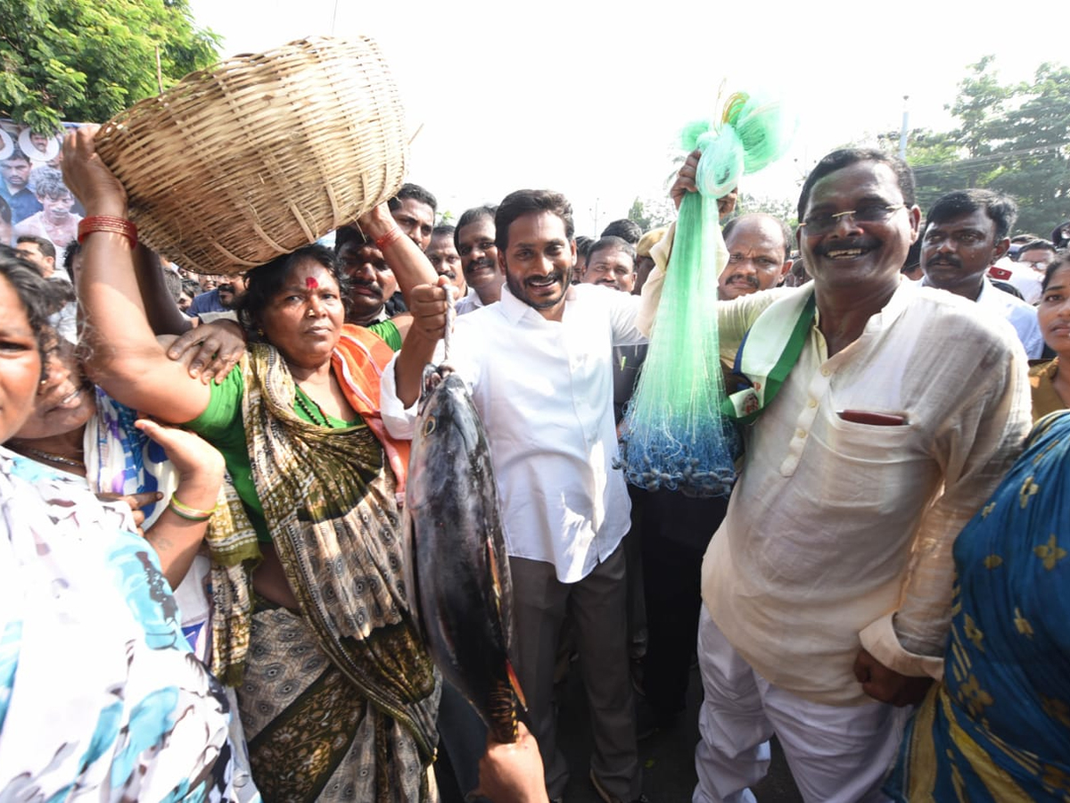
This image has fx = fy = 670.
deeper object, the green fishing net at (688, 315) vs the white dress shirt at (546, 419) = the white dress shirt
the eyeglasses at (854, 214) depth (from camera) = 978 millimeters
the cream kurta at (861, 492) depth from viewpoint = 955 millimeters
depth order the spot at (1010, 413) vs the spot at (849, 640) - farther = the spot at (849, 640)
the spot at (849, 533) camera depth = 987 millimeters
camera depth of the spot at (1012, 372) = 890 millimeters
